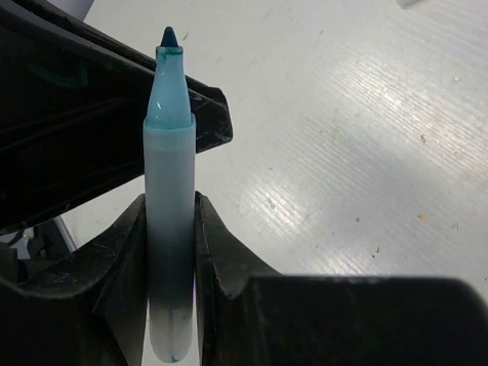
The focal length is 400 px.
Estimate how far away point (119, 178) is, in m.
0.124
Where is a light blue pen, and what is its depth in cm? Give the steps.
Location: (169, 125)
Endpoints: (146, 194), (194, 194)
Size in pixels = 194 − 146 = 48 px
Real size ≈ 1.3 cm
Depth = focal length × real size / size in pixels = 400 × 1.3 / 48 = 10.8 cm
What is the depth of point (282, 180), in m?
0.358
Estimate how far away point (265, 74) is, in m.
0.389
